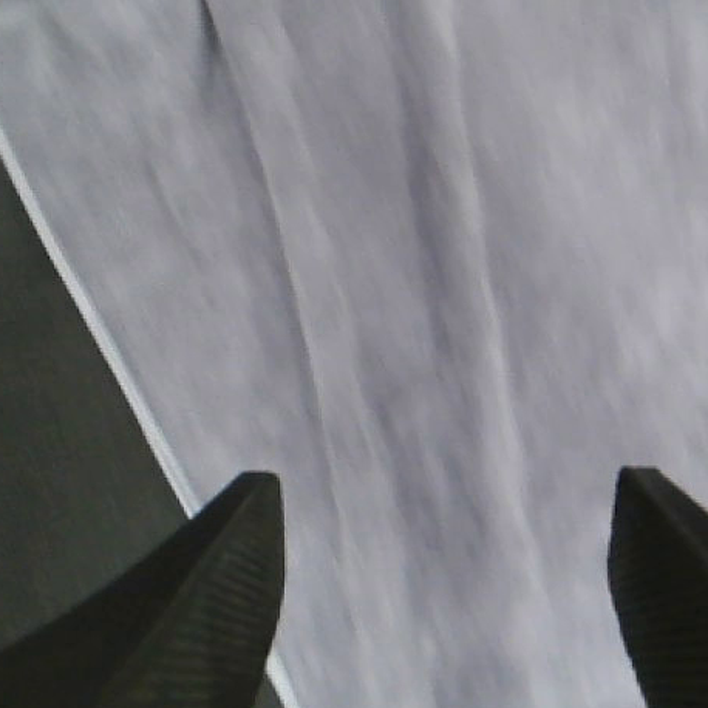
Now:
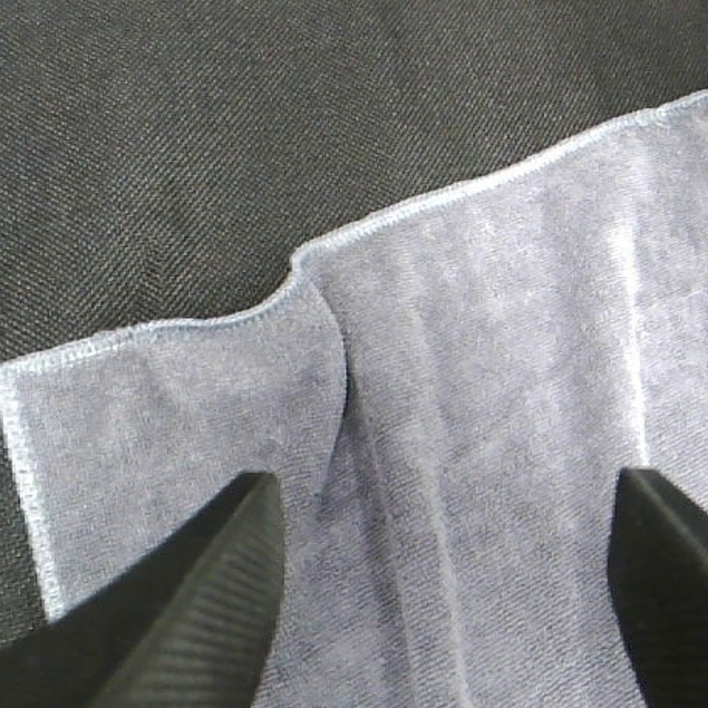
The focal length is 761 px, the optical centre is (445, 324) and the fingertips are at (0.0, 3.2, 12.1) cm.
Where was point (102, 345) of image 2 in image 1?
[15, 5]
